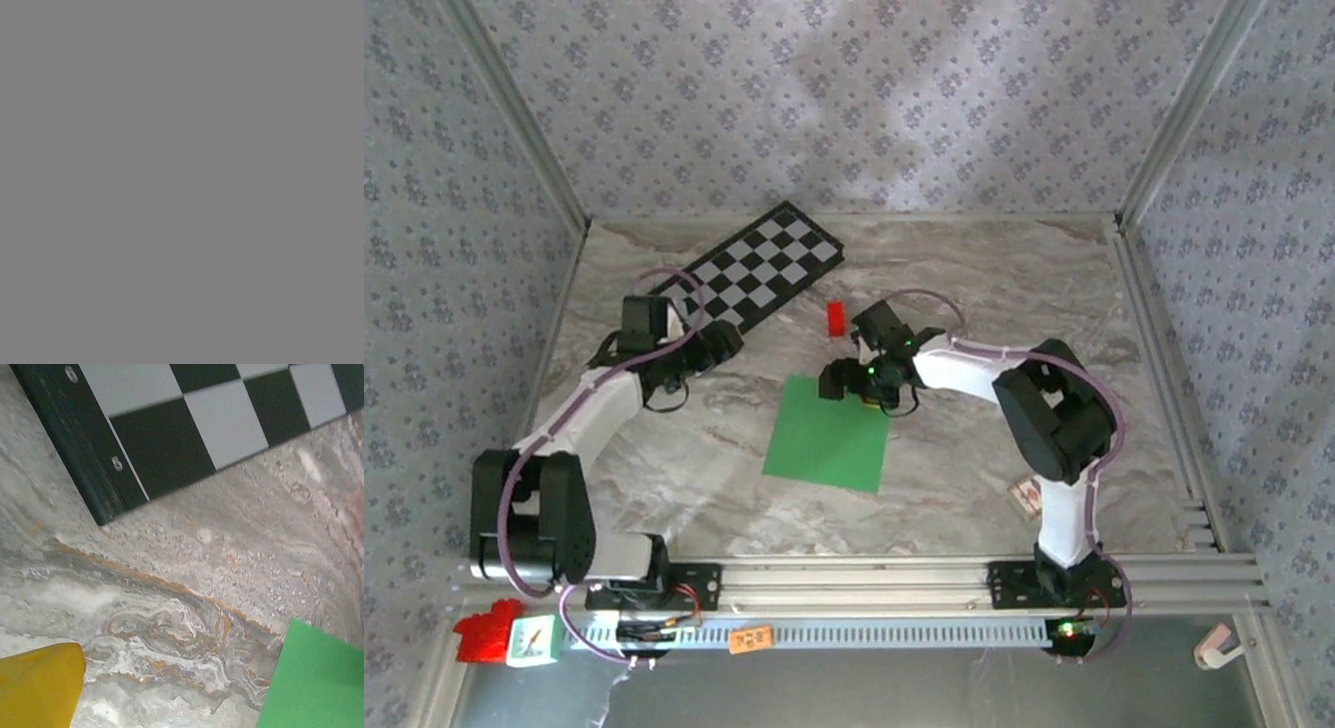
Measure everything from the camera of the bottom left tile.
From where this photo was taken, how far away is the checkered board at (x=231, y=417) (mm)? 161 mm
For the tool to point directly at the checkered board at (x=231, y=417), does it move up or down in the camera picture? up
